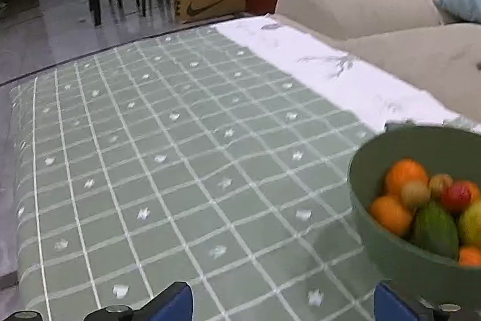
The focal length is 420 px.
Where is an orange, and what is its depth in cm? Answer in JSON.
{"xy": [407, 170], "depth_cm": 39.8}
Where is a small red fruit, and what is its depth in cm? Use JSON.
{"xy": [456, 197], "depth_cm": 36.7}
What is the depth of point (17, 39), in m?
2.779
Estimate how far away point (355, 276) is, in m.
0.365
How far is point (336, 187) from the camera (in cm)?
46.6
